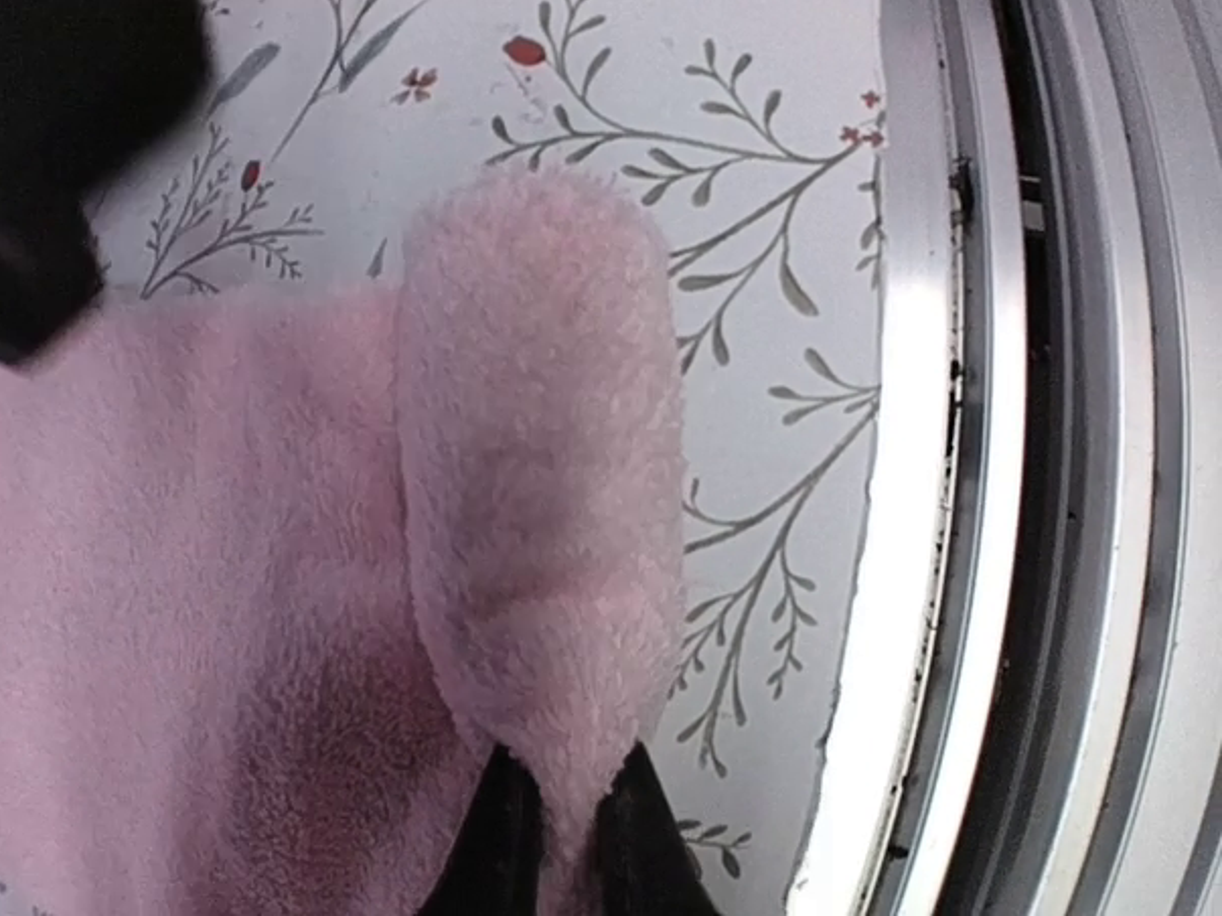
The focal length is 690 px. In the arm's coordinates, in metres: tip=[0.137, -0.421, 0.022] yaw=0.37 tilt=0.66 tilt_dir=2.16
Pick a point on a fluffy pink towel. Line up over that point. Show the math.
Fluffy pink towel: pixel (274, 556)
Spot straight below the gripper: (569, 769)
Error right in the picture ≈ -0.051 m
Error up in the picture ≈ 0.032 m
Picture right, in the arm's axes = (cos(yaw), sin(yaw)) = (cos(0.37), sin(0.37)) = (0.932, 0.362)
Picture up, in the arm's axes = (-sin(yaw), cos(yaw)) = (-0.362, 0.932)
Move = error right × picture right + error up × picture up = -0.051 × (0.932, 0.362) + 0.032 × (-0.362, 0.932) = (-0.059, 0.011) m
Goal = tip + move = (0.137, -0.421) + (-0.059, 0.011) = (0.078, -0.410) m
Distance to move = √((-0.059)² + 0.011²) = 0.060 m
Already lined up (within 0.02 m)? 0.060 ≥ 0.02, so no
